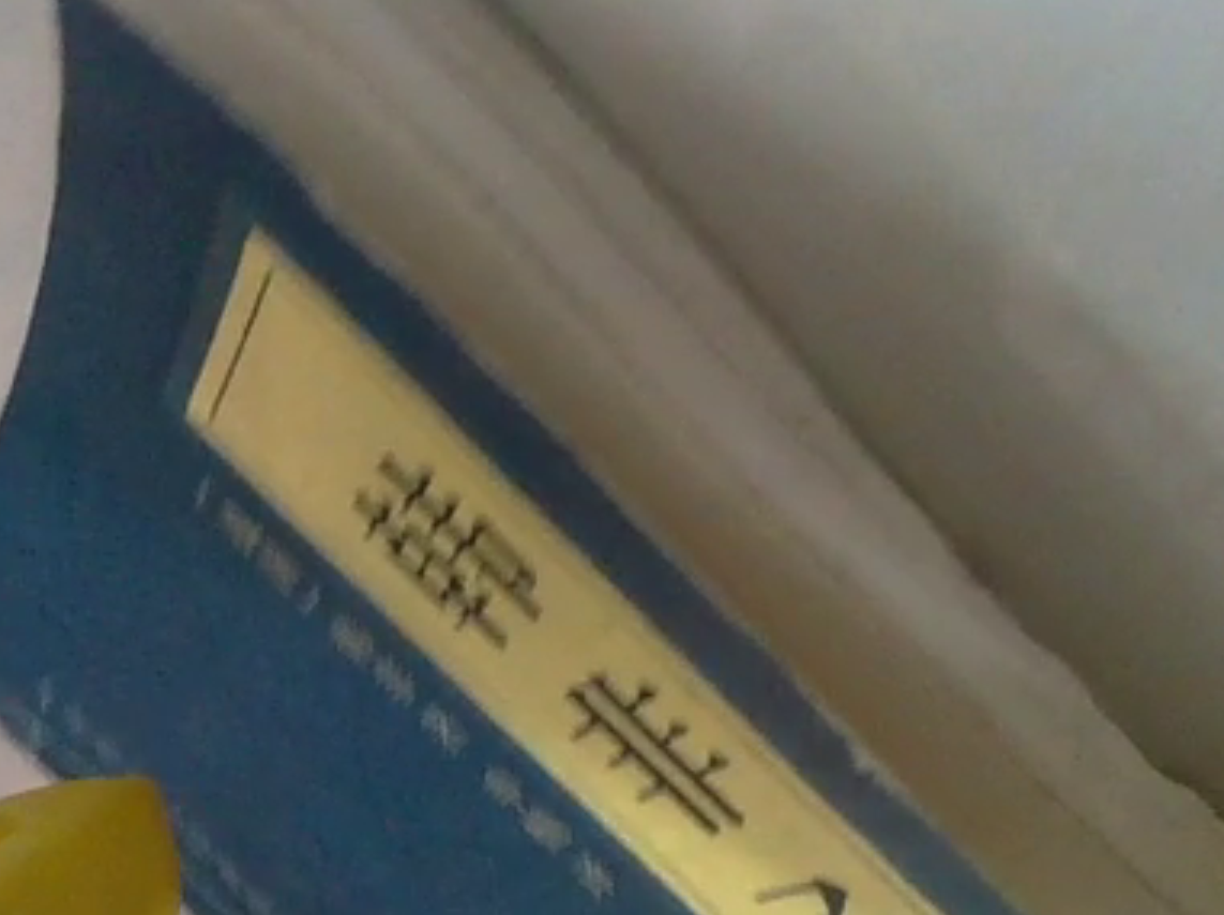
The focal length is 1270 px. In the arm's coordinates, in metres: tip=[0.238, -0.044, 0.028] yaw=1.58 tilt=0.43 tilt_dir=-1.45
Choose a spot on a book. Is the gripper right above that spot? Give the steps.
Book: at (605, 756)
Going straight down, the gripper lands at: (759, 843)
Error right in the image ≈ -0.014 m
Error up in the image ≈ 0.003 m
Image right, in the arm's axes = (cos(yaw), sin(yaw)) = (cos(1.58), sin(1.58)) = (-0.009, 1.000)
Image up, in the arm's axes = (-sin(yaw), cos(yaw)) = (-1.000, -0.009)
Move = error right × image right + error up × image up = -0.014 × (-0.009, 1.000) + 0.003 × (-1.000, -0.009) = (-0.003, -0.014) m
New position = tip + move = (0.238, -0.044) + (-0.003, -0.014) = (0.235, -0.058) m
Length of the move = √((-0.003)² + (-0.014)²) = 0.014 m
Lined up (within 0.02 m)? 0.014 < 0.02, so yes
